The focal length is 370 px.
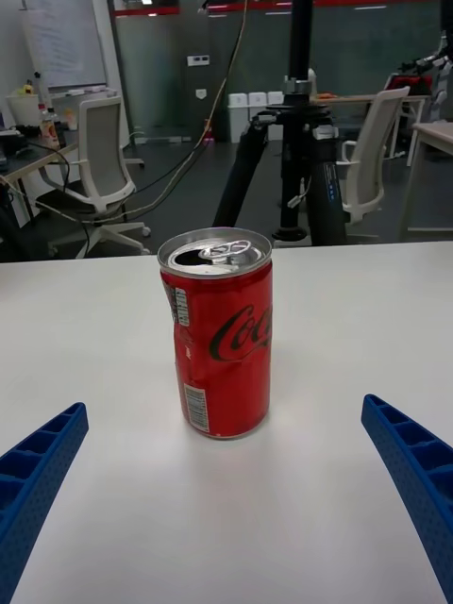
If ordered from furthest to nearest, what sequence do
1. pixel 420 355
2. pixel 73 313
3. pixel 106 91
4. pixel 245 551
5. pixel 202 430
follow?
pixel 106 91 → pixel 73 313 → pixel 420 355 → pixel 202 430 → pixel 245 551

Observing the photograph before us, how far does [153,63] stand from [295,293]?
6837 millimetres

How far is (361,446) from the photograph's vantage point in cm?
19.3

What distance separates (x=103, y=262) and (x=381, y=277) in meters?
0.290

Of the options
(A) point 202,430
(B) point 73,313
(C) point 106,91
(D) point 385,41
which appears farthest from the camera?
(D) point 385,41

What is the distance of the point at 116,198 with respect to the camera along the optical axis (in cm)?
223.8

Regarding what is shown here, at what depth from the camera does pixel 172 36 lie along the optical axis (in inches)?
221.08

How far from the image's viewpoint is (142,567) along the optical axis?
150 mm

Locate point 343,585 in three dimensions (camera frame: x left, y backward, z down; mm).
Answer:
(-46, -141, 108)

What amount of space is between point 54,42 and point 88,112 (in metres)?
1.689

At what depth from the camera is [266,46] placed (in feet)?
18.045

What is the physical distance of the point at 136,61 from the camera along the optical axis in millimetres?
5892

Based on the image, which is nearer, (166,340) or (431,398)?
(431,398)

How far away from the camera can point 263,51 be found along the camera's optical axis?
18.169 feet

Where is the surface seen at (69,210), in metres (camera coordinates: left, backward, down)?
(0.917, -2.189, -0.559)

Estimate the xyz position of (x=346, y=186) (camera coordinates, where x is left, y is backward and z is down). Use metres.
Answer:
(-0.600, -1.794, -0.577)

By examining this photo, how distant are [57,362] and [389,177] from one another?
4307mm

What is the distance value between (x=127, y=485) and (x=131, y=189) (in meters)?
2.445

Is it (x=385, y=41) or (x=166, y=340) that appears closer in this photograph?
(x=166, y=340)

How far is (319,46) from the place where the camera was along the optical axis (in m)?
5.555

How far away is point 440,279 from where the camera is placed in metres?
0.340

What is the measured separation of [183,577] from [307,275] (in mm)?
274
